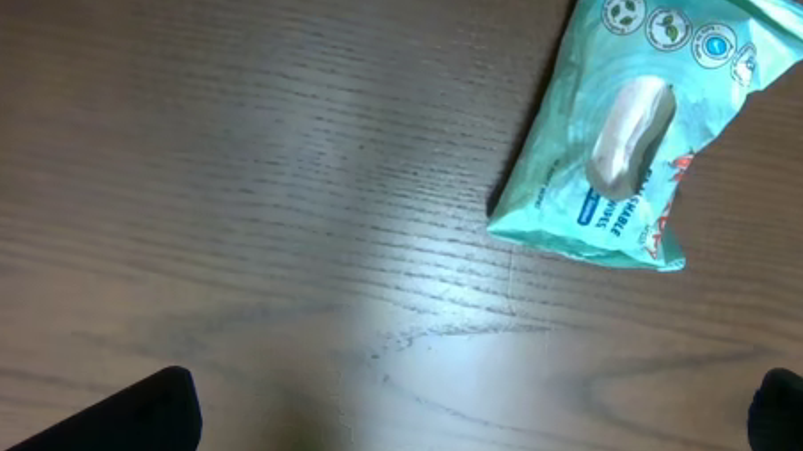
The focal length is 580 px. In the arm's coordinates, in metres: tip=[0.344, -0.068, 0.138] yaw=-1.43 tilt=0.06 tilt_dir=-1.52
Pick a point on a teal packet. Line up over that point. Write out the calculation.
Teal packet: at (656, 107)
Where the gripper would land: (448, 113)
Gap right in the picture ~ 0.068 m
Gap up in the picture ~ 0.016 m
Picture right, in the arm's axes = (cos(yaw), sin(yaw)) = (cos(-1.43), sin(-1.43)) = (0.140, -0.990)
Picture up, in the arm's axes = (-sin(yaw), cos(yaw)) = (0.990, 0.140)
Move = gap right * picture right + gap up * picture up = 0.068 * (0.140, -0.990) + 0.016 * (0.990, 0.140) = (0.025, -0.065) m
New position = tip + move = (0.344, -0.068) + (0.025, -0.065) = (0.369, -0.133) m
Distance to move = sqrt(0.025**2 + (-0.065)**2) = 0.070 m
Lined up to begin with (within 0.02 m)? 0.070 >= 0.02, so no
